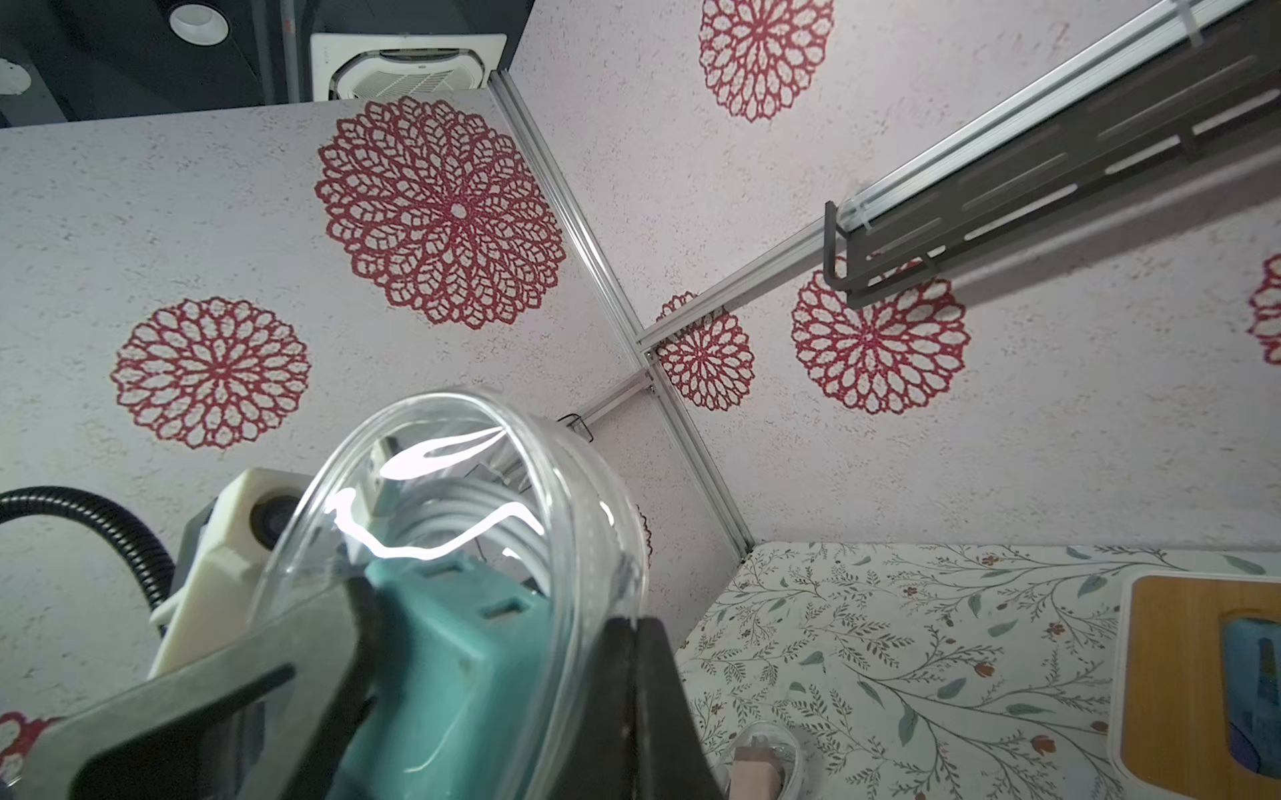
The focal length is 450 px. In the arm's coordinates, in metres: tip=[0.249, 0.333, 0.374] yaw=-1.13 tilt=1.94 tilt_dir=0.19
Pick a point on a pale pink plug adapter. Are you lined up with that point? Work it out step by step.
Pale pink plug adapter: at (752, 771)
Spot straight below the gripper: (637, 647)
Gap right in the picture ≈ -0.063 m (measured in the arm's xy plane; from this camera angle, the point appears right of the landing spot)
Gap up in the picture ≈ 0.321 m (measured in the arm's xy plane; from this camera angle, the point appears below the landing spot)
Picture right, in the arm's axes = (cos(yaw), sin(yaw)) = (cos(-1.13), sin(-1.13)) = (0.427, -0.904)
Picture up, in the arm's axes = (-sin(yaw), cos(yaw)) = (0.904, 0.427)
Move = gap right × picture right + gap up × picture up = -0.063 × (0.427, -0.904) + 0.321 × (0.904, 0.427) = (0.263, 0.194) m
Goal = tip + move = (0.249, 0.333) + (0.263, 0.194) = (0.512, 0.527) m
Distance to move = √(0.263² + 0.194²) = 0.327 m
Lined up (within 0.02 m)? 0.327 ≥ 0.02, so no
